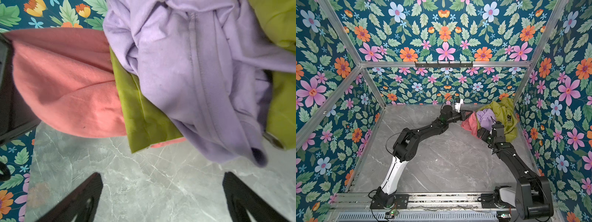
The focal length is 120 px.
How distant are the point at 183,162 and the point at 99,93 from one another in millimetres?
164

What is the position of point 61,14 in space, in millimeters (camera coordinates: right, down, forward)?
(-241, -255, 373)

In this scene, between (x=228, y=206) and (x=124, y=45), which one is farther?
(x=124, y=45)

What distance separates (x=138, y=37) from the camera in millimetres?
139

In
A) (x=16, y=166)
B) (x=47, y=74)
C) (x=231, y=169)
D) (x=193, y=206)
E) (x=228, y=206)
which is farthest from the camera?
(x=16, y=166)

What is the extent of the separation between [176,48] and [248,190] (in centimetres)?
12.2

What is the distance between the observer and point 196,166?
0.19 metres

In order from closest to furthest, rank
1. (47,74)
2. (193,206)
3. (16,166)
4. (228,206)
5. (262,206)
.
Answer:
(262,206)
(228,206)
(47,74)
(193,206)
(16,166)

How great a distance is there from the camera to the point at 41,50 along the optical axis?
0.13m

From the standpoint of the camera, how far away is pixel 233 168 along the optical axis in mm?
162

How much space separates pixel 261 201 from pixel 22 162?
0.96 m

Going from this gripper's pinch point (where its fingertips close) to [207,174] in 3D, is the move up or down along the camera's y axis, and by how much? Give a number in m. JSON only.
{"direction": "down", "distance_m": 0.042}

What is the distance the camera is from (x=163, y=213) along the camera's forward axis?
0.21 meters

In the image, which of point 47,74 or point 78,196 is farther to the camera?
point 47,74

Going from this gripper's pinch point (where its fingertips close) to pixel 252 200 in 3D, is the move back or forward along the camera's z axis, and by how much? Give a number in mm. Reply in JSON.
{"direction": "back", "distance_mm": 33}

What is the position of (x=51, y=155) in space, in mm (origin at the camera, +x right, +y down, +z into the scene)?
(-374, 163, 543)

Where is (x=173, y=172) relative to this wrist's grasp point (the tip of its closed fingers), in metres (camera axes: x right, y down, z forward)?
(0.035, 0.052, 0.120)

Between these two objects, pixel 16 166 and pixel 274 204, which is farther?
pixel 16 166

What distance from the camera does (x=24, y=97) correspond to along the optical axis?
0.407 ft

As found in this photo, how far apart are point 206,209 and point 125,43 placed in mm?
241

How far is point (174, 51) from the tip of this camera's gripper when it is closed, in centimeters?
11.1

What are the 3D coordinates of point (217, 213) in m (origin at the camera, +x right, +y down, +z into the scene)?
(0.096, 0.132, 0.166)

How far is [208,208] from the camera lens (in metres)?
0.17

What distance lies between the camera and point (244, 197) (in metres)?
0.07

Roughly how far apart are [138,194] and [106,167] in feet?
0.37

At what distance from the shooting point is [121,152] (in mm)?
303

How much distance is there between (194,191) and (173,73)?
17.1cm
